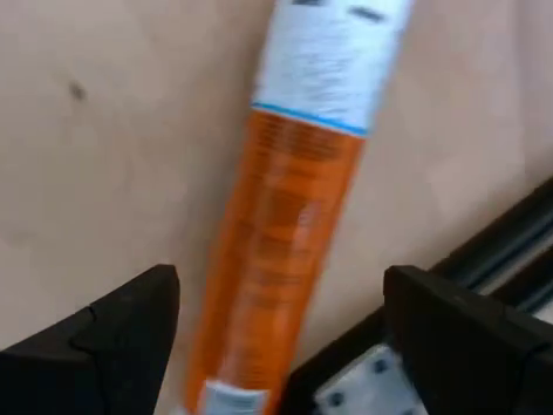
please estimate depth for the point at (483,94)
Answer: around 23.1 centimeters
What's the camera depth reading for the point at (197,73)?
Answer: around 16.1 centimeters
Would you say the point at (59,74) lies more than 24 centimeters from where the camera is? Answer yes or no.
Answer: no
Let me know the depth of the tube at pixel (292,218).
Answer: around 14.8 centimeters
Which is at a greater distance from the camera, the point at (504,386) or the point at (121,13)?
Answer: the point at (121,13)
